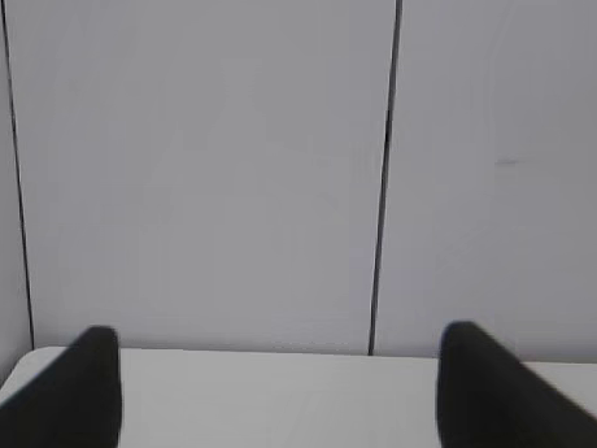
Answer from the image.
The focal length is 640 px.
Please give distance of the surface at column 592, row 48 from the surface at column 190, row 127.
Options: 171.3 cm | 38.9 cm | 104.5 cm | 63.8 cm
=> 38.9 cm
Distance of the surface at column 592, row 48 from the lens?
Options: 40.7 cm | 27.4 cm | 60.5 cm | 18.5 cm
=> 60.5 cm
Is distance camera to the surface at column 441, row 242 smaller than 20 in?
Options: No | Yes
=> No
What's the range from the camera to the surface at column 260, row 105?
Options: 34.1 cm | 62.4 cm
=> 62.4 cm
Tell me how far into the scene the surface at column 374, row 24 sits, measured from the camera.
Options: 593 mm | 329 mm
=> 593 mm
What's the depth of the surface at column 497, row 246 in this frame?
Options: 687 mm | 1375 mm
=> 687 mm
